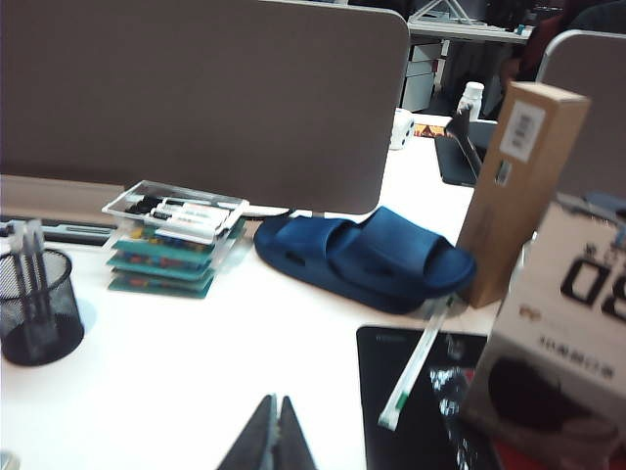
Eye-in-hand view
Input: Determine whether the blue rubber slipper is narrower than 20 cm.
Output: Yes
